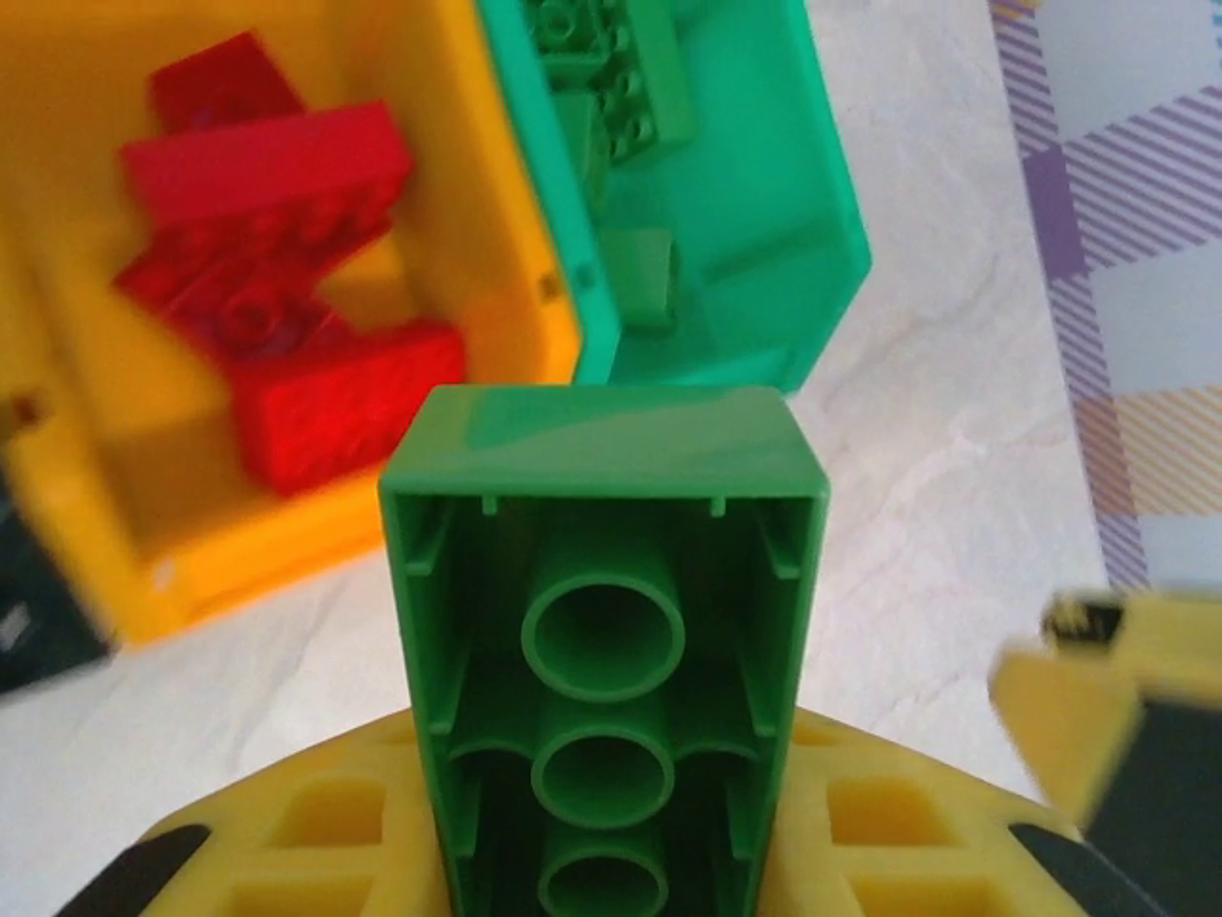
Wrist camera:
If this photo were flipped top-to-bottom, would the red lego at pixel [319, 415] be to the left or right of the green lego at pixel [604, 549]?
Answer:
left
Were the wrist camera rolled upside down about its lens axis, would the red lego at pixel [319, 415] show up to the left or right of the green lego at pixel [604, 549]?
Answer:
right
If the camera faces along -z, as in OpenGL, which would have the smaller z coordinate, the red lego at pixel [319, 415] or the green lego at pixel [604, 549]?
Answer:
the red lego
